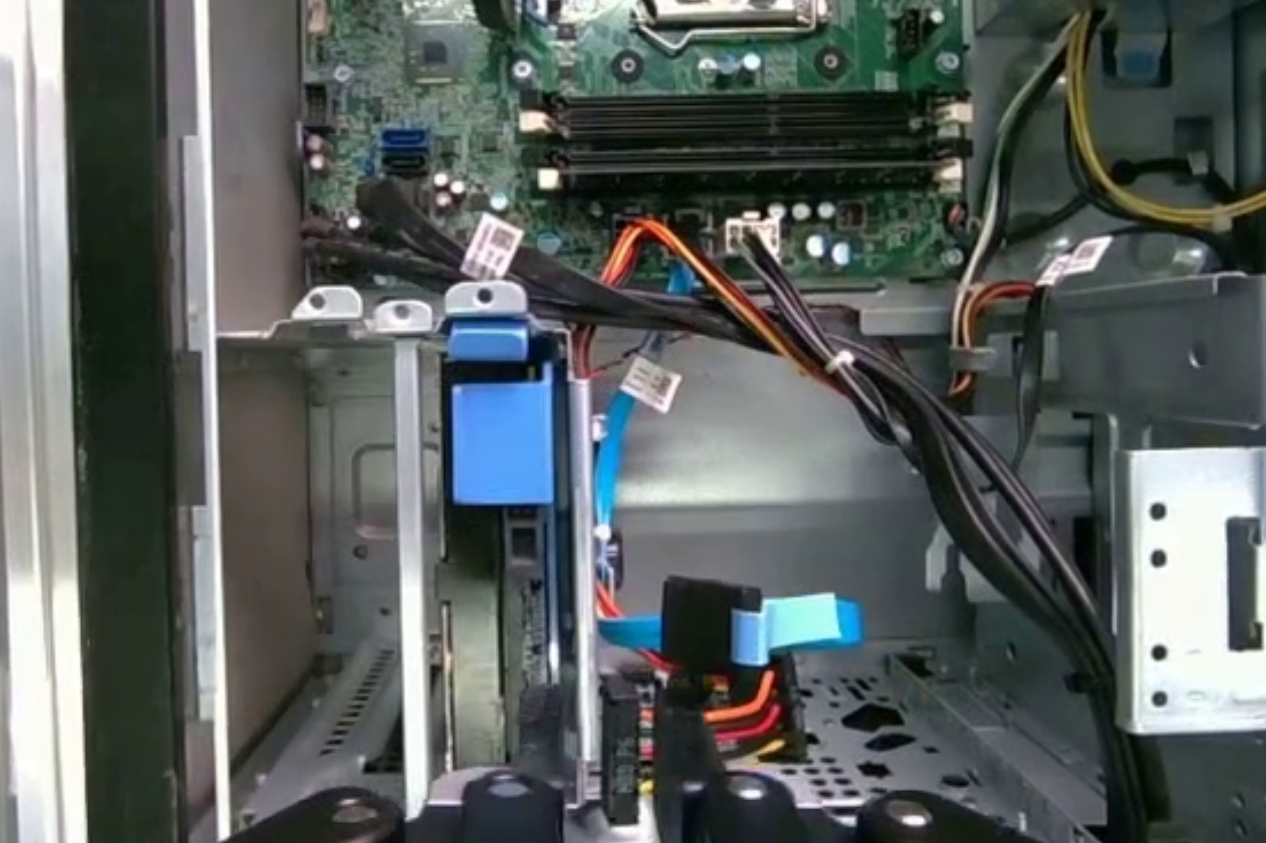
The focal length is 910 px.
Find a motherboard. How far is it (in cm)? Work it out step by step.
Position in the image: (589, 14)
Edge pixels: (304, 44), (963, 44)
Span in the image = 963 - 304 = 659 px
Actual span ~ 24.4 cm
Distance = focal length * actual span / span in the image = 910 * 24.4 / 659 = 33.7 cm
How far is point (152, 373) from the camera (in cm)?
17.9
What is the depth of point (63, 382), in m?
0.353
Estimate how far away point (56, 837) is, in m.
0.356
